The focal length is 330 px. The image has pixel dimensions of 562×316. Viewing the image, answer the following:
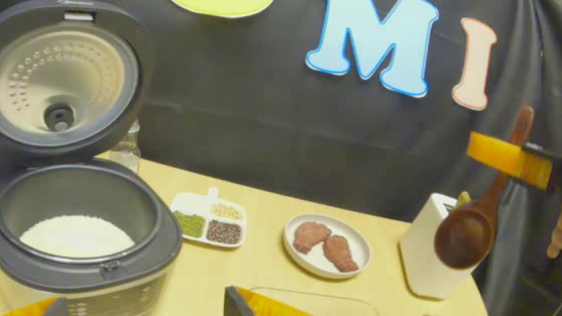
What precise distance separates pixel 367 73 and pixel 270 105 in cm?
30.9

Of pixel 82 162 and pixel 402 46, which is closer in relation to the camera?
pixel 82 162

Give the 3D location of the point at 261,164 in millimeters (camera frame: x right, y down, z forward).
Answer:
(-57, 20, 968)

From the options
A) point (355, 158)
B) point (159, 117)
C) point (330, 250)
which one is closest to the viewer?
point (330, 250)

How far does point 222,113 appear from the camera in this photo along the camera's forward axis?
0.881m

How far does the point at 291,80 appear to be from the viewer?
2.841ft

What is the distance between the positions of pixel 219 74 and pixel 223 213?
1.358ft

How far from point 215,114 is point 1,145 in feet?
1.993

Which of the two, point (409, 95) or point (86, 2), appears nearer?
point (86, 2)

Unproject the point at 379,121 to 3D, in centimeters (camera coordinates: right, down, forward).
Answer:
(31.3, -11.6, 95.7)

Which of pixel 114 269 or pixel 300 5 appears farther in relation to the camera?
pixel 300 5

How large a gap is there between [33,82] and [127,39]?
146 mm

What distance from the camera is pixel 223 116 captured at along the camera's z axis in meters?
0.886

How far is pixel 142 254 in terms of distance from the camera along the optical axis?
1.071 ft

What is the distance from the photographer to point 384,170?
1.035m

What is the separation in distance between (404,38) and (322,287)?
2.489ft

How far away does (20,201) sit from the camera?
1.120 feet

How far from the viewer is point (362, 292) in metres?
0.639

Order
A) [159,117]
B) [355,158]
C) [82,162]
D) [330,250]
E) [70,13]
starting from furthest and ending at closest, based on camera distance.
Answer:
[355,158]
[159,117]
[330,250]
[82,162]
[70,13]

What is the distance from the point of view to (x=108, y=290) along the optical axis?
0.903ft

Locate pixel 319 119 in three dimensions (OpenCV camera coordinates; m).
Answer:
(0.115, -0.120, 0.928)

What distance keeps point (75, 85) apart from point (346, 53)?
716mm

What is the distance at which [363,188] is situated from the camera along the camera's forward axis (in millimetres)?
1053
